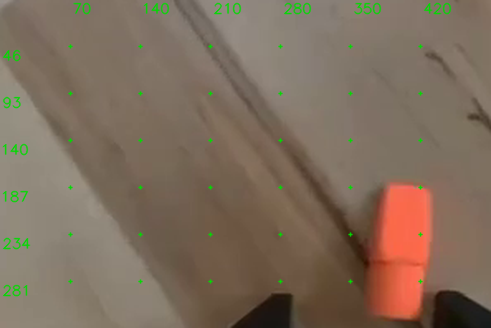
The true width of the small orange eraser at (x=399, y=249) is 0.5 in.
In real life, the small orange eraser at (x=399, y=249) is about 1.0 in long.
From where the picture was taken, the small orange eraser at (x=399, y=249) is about 4.0 in away.
